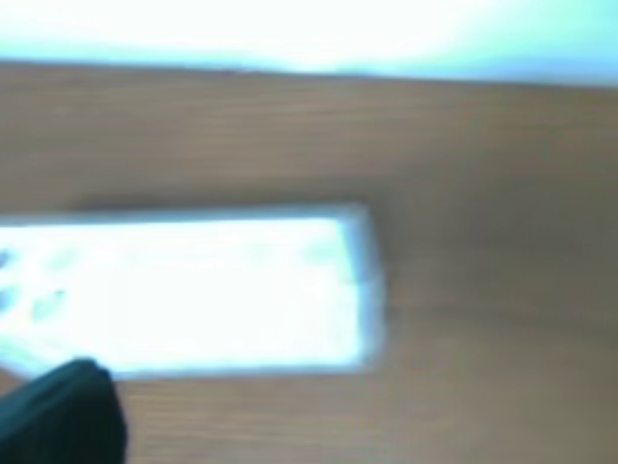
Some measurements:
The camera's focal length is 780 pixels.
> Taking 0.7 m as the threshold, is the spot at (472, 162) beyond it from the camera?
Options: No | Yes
No
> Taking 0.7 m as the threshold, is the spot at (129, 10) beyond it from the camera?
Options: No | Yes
No
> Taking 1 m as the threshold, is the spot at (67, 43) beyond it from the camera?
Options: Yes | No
No
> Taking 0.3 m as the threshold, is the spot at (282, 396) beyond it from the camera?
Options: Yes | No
Yes
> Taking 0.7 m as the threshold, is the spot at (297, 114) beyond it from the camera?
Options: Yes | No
No
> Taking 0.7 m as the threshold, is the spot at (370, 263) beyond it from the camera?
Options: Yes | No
No
